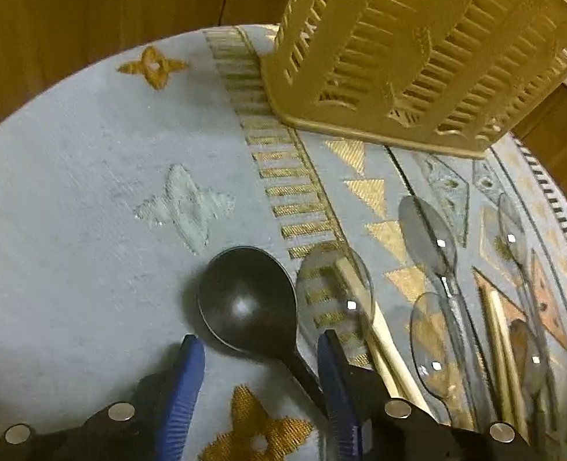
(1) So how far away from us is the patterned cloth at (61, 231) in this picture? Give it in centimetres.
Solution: I'd estimate 12.9 centimetres.
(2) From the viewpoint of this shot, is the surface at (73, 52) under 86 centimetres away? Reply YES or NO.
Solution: YES
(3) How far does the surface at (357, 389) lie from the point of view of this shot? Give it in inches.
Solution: Its depth is about 3.4 inches.
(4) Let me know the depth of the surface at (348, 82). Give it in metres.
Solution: 0.173 metres from the camera.
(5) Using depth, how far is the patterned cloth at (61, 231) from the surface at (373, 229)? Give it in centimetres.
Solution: Somewhere around 14.8 centimetres.
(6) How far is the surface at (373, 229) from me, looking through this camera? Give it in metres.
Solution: It's 0.180 metres away.
